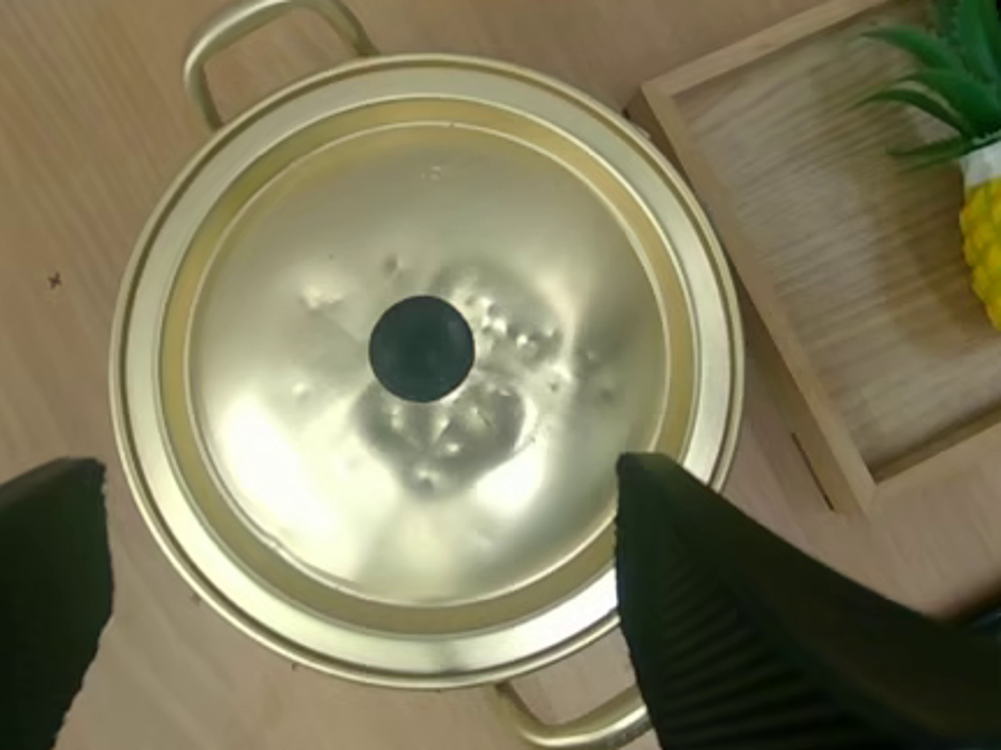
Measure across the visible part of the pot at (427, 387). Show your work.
True span ≈ 17.2 cm
Opposite edges: (329, 671), (518, 68)
Apparent span = √((518 - 329)² + (671 - 68)²) = 632 px
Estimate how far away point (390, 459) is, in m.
0.241
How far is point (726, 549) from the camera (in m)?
0.083
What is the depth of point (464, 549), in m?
0.240
